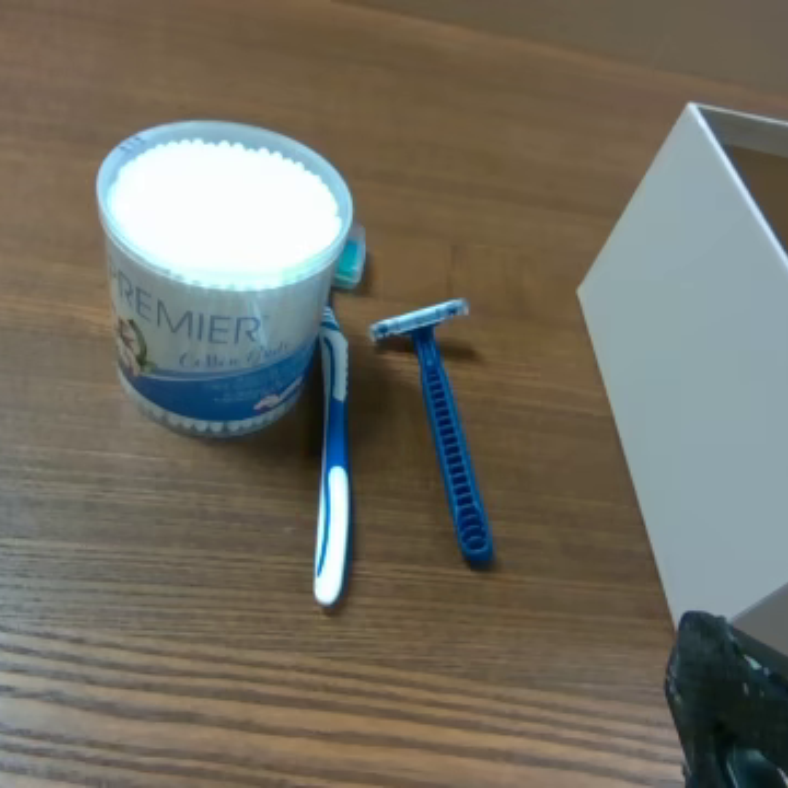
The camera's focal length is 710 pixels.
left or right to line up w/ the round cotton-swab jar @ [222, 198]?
Going by the photo, left.
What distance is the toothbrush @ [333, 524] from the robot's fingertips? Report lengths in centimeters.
Estimated at 13.8 cm.
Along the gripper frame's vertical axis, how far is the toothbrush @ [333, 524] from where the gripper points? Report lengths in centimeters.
The up/down offset of the toothbrush @ [333, 524] from the tool axis, in the gripper's own frame, is 6.8 cm down.
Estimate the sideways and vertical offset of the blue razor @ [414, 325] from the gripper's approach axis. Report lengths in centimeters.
Shift 3.4 cm to the right and 3.2 cm down.
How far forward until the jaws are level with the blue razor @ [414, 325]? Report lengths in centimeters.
About 20.9 cm.
